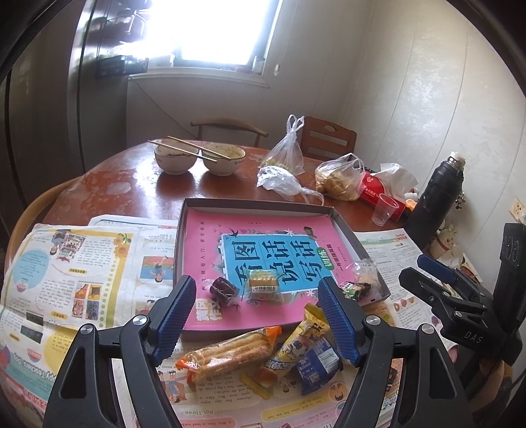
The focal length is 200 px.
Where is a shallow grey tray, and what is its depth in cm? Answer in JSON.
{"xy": [343, 226], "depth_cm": 38.2}
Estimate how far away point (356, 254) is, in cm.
34.0
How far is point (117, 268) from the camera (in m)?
0.231
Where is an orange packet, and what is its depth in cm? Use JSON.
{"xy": [230, 354], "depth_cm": 15.7}
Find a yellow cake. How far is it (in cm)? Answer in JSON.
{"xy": [264, 284], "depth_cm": 23.7}
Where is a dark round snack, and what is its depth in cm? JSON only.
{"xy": [224, 287], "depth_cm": 22.1}
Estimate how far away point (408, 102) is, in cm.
74.5
